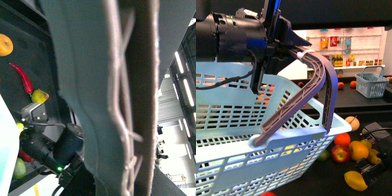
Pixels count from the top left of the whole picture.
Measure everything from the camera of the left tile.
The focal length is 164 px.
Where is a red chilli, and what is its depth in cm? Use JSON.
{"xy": [26, 83], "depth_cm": 71.7}
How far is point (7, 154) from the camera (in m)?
0.222
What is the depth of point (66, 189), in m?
0.071
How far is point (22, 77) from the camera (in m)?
0.712
